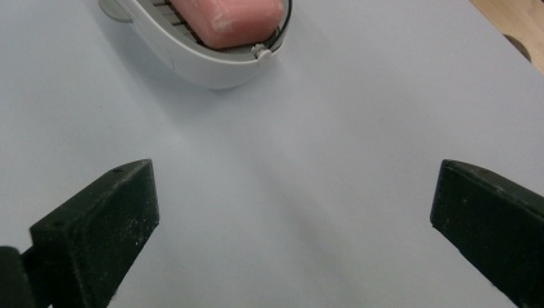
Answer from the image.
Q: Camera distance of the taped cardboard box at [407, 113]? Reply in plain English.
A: I don't see the taped cardboard box anywhere in the frame.
